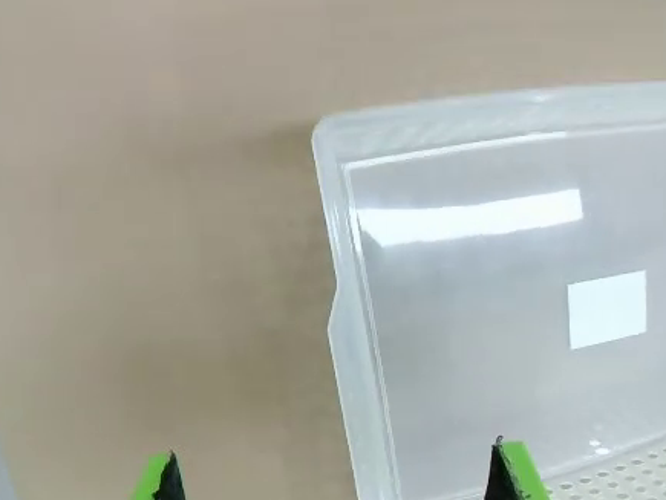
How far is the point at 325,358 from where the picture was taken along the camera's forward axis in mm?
265

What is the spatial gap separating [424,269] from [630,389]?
143 mm

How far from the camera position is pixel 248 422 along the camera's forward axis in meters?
0.27

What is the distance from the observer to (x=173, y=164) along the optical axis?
0.822ft

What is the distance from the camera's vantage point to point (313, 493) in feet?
0.89

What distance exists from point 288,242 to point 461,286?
0.283 ft

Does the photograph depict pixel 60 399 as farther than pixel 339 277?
Yes

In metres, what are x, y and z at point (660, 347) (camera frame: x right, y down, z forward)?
(0.188, 0.053, 0.276)

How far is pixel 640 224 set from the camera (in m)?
0.27

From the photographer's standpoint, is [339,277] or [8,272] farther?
[8,272]

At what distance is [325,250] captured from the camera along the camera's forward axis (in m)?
0.26

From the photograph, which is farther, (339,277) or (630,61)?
(630,61)

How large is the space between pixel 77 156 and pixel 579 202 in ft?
0.82

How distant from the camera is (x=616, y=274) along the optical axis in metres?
0.27

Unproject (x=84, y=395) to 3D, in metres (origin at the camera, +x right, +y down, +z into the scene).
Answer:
(-0.128, 0.074, 0.260)

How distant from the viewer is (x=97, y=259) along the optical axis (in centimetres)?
25.3

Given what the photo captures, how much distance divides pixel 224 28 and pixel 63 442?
22.9 centimetres

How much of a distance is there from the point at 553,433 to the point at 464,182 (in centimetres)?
14.6

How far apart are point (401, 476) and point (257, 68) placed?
0.22m

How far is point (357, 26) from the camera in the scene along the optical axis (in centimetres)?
24.9

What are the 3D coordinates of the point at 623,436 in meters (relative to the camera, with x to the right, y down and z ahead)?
(0.172, 0.106, 0.281)
